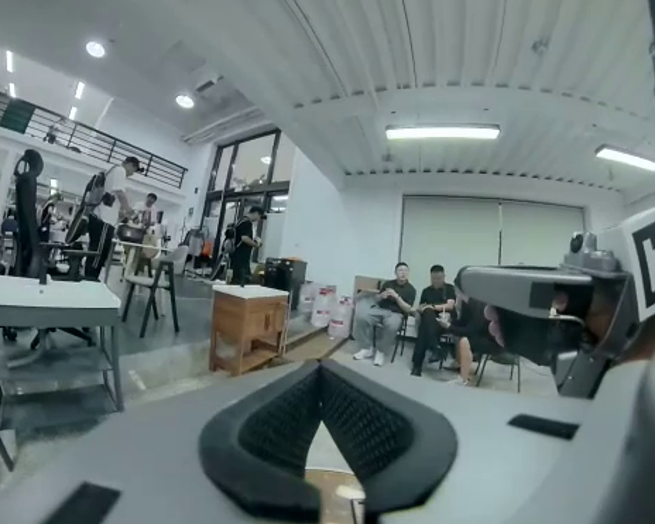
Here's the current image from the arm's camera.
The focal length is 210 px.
Operator: Which object has the greater depth, the point at <322, 253> or the point at <363, 156>?
Robot: Ranking the point at <322, 253> and the point at <363, 156> by depth, the farther comes out as the point at <322, 253>.
Operator: distance from camera to the point at <455, 209>?
Robot: The distance from the camera to the point at <455, 209> is 3.28 meters.
Operator: Does the gap between the lens and the point at <281, 206> exceed 8 meters? Reply YES or NO.
Robot: NO
Operator: Looking at this photo, what's the depth of the point at <171, 211>?
Robot: The camera is separated from the point at <171, 211> by 5.97 meters.
